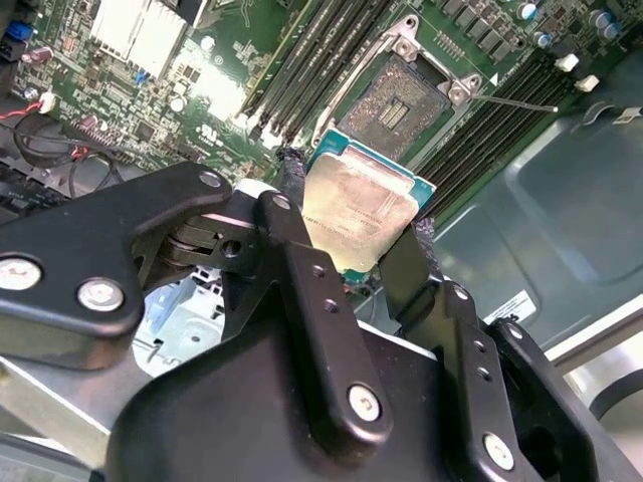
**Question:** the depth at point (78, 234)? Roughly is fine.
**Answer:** 7cm

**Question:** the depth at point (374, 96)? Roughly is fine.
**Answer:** 26cm

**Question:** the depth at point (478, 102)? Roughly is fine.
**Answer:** 26cm

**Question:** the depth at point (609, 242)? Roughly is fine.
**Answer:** 19cm

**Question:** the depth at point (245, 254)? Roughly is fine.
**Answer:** 11cm

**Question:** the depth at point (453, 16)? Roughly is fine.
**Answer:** 23cm

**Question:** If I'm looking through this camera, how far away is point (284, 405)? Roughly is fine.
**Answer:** 6cm

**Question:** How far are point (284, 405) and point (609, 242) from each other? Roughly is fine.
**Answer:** 20cm

